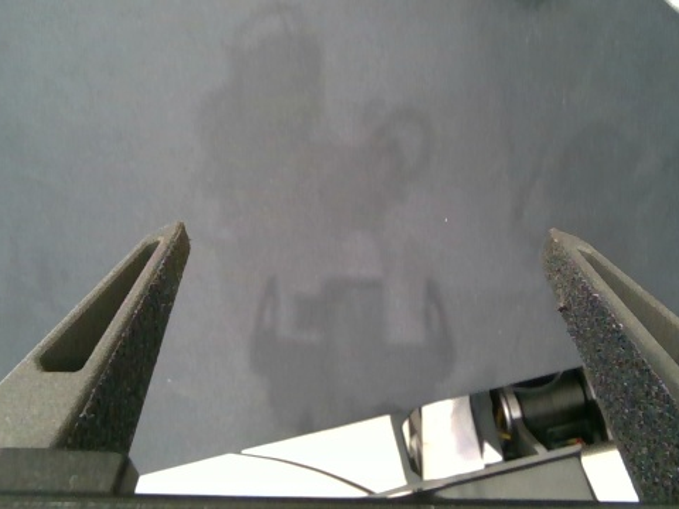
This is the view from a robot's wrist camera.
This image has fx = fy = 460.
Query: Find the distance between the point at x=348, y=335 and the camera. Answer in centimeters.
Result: 31.0 centimeters
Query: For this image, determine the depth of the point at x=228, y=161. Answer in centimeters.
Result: 31.2 centimeters
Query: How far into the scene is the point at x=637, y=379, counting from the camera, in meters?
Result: 0.086 meters
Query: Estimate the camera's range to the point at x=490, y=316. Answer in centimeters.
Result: 31.1 centimeters
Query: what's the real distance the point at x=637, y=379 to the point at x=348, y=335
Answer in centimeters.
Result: 23.2 centimeters
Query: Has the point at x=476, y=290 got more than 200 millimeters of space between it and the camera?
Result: Yes
